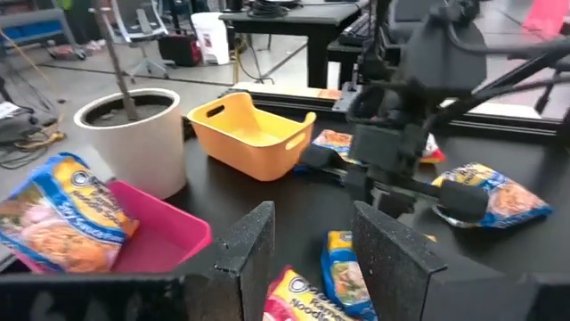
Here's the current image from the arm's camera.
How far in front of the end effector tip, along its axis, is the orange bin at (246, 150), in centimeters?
31.8 cm
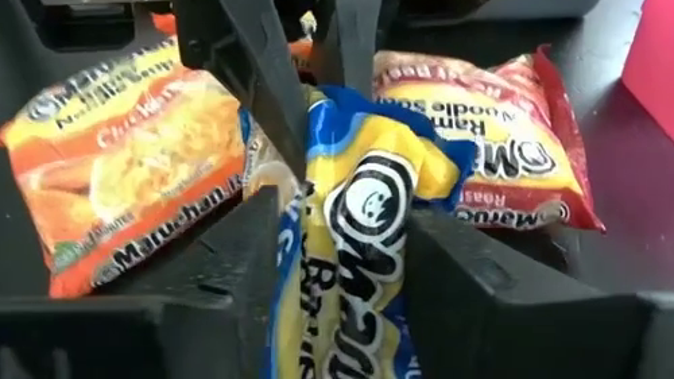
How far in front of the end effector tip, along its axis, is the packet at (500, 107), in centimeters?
10.3 cm
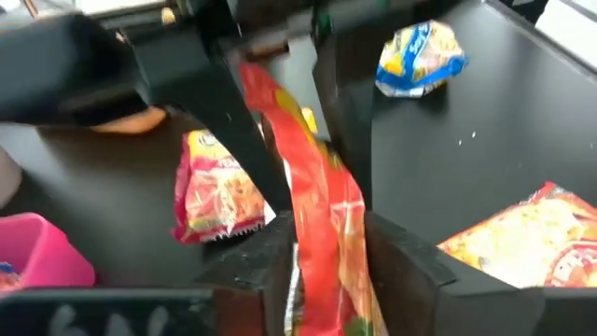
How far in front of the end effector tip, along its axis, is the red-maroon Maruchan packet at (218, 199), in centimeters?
11.7 cm
